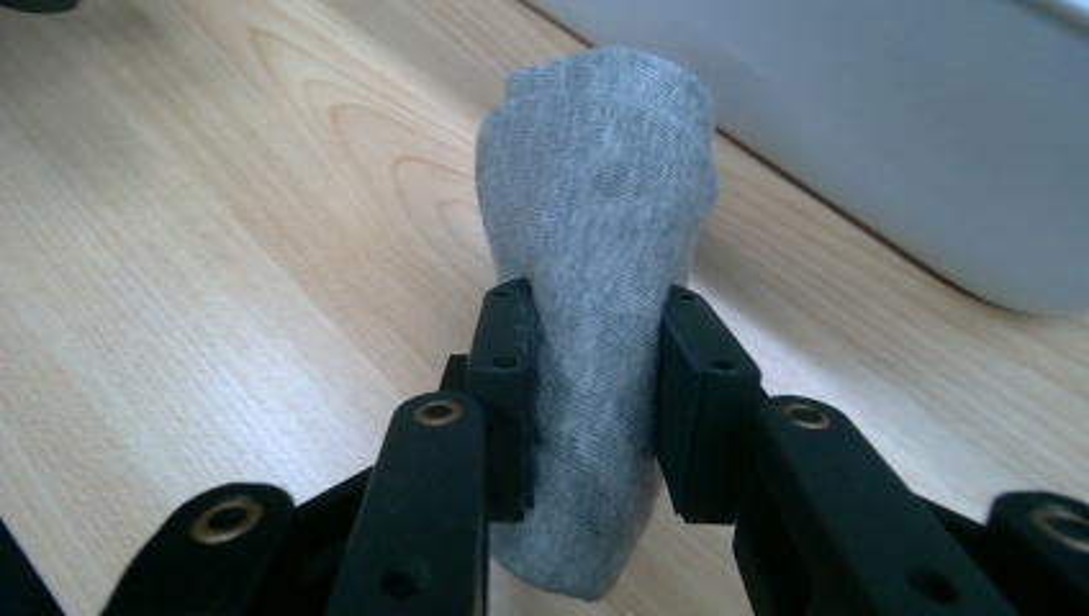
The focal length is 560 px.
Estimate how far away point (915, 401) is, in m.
0.143
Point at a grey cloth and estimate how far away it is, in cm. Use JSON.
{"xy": [594, 170], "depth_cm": 8.5}
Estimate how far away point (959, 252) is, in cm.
13.8
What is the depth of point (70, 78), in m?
0.185
